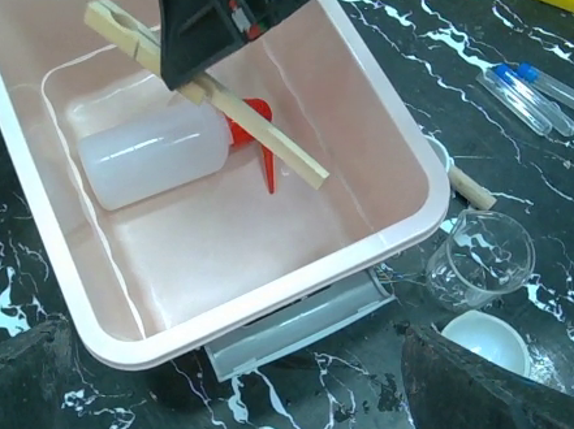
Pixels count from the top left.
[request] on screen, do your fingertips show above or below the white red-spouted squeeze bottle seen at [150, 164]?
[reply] The fingertips appear below the white red-spouted squeeze bottle seen at [150, 164] in the 2D image.
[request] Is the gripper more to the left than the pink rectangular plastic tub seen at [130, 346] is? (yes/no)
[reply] no
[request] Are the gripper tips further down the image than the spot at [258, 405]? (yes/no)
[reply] No.
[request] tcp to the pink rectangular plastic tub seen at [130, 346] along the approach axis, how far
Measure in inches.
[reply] 2.7 inches more.
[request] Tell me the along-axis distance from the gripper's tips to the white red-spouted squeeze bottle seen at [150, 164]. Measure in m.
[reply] Estimated 0.245 metres.
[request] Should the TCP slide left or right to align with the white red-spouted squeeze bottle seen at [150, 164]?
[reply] Going by the photo, left.
